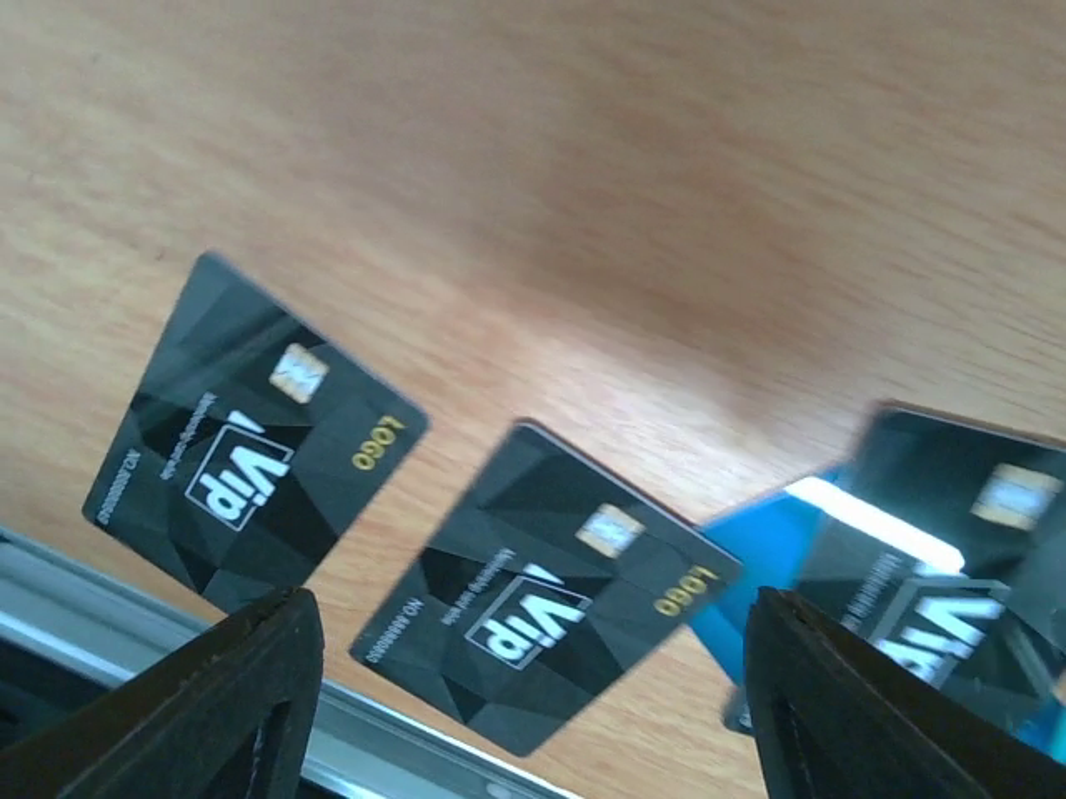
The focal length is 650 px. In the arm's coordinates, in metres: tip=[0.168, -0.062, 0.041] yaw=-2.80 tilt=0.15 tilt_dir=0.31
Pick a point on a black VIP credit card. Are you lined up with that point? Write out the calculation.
Black VIP credit card: pixel (257, 440)
Where the gripper would land: (561, 487)
Offset right in the image ≈ -0.065 m
Offset up in the image ≈ 0.004 m
Image right, in the arm's axes = (cos(yaw), sin(yaw)) = (cos(-2.80), sin(-2.80)) = (-0.942, -0.335)
Image up, in the arm's axes = (-sin(yaw), cos(yaw)) = (0.335, -0.942)
Move = offset right · image right + offset up · image up = -0.065 · (-0.942, -0.335) + 0.004 · (0.335, -0.942) = (0.063, 0.018) m
Target = tip + move = (0.168, -0.062) + (0.063, 0.018) = (0.231, -0.044) m
Distance to move = √(0.063² + 0.018²) = 0.066 m
Lined up (within 0.02 m)? 0.066 ≥ 0.02, so no
